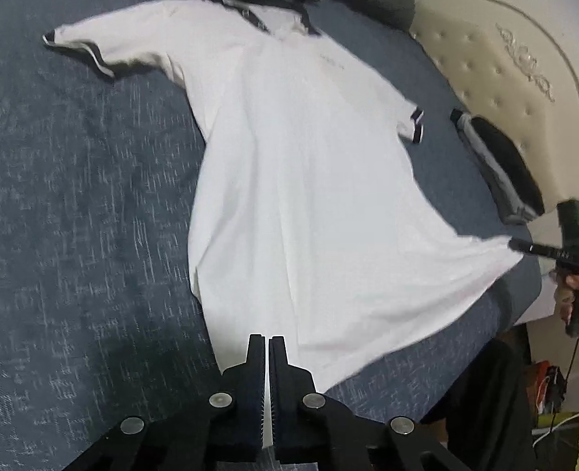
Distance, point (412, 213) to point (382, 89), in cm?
34.6
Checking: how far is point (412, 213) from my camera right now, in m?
0.427
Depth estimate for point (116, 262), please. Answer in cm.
19.0
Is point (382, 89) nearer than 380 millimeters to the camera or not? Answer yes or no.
No
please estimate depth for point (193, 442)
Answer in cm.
5.9
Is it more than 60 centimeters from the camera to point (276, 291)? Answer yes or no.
No
